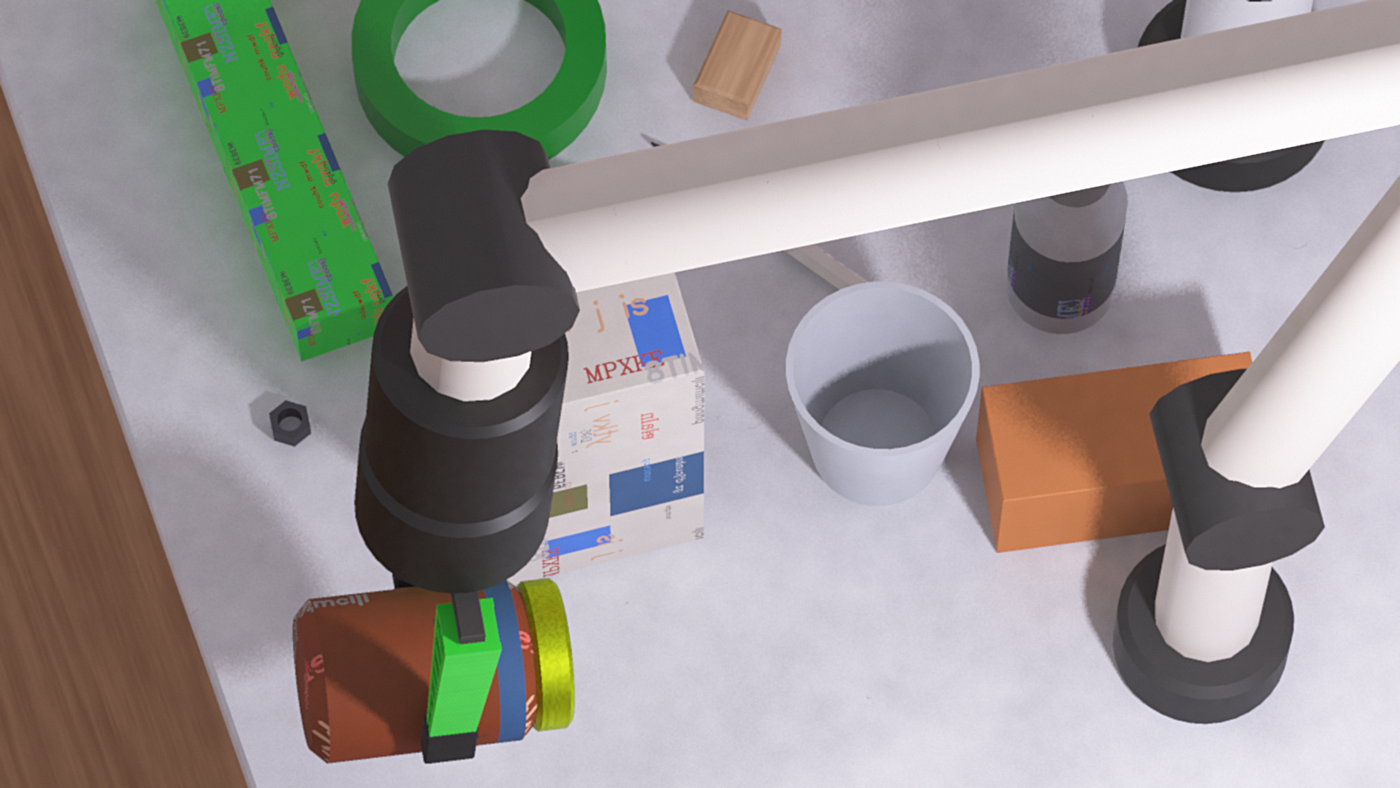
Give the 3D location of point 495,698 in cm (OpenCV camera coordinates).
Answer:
(-7.9, 11.8, 214.2)

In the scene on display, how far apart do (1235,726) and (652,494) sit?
260 mm

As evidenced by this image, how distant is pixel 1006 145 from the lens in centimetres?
185.5

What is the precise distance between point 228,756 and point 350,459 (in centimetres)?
94.7

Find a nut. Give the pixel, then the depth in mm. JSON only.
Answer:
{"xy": [286, 412], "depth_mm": 2348}

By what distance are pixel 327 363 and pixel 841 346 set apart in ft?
0.729

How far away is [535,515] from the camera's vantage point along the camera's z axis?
6.593 feet

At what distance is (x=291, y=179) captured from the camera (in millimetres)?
2364

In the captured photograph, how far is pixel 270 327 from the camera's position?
2.371 meters

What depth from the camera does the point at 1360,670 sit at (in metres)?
2.303

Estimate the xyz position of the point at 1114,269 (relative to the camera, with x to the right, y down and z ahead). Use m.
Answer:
(0.175, -0.053, 2.340)

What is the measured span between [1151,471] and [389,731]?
352 mm

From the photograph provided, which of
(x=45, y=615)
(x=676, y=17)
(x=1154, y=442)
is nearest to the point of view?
(x=1154, y=442)

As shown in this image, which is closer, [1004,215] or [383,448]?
[383,448]

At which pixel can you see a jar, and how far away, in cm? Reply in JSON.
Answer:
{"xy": [390, 664], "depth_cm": 213.3}

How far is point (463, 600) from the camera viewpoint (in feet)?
6.684

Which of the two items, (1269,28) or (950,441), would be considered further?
(950,441)

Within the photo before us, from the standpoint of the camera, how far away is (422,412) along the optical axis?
1933 mm

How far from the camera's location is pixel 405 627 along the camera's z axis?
2.139 meters
